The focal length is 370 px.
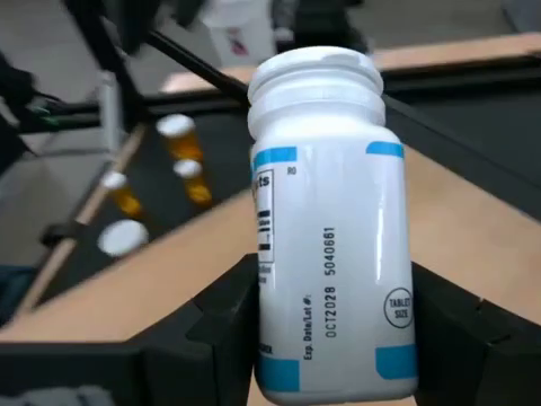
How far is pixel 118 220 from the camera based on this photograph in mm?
520

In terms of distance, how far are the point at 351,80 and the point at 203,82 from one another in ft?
2.349

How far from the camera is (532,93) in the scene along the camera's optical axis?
20.88 inches

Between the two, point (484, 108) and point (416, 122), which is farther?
point (484, 108)

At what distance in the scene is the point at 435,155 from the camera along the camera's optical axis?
0.854 ft

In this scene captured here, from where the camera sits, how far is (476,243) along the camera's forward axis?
0.686 feet

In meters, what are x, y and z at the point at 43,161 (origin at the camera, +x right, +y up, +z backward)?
(-1.489, 0.270, -2.436)

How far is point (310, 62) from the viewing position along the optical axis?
0.090 metres

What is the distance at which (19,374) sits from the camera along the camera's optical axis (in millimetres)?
36

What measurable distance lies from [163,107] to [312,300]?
0.687m

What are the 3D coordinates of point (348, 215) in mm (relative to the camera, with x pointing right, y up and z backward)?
(17, -3, -79)

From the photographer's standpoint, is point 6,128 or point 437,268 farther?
point 6,128

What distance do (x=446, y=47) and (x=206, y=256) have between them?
2.162 feet

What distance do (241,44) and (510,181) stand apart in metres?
2.232

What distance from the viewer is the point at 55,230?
52.3 cm

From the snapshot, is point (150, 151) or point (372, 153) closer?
point (372, 153)

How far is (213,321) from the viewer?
0.065 m
